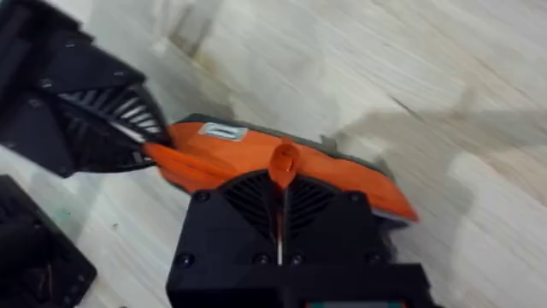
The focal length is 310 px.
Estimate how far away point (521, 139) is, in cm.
26.2
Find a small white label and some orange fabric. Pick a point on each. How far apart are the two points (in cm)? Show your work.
Small white label: pixel (215, 129), depth ≈ 28.2 cm
Orange fabric: pixel (209, 159), depth ≈ 24.5 cm
Offset across the image ≈ 2.6 cm
Depth offset = 28.2 − 24.5 = 3.7 cm
Distance = √(offset across the image² + depth offset²) = √(2.6² + 3.7²) = 4.5 cm
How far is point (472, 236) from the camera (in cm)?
27.6
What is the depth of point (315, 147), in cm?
31.1
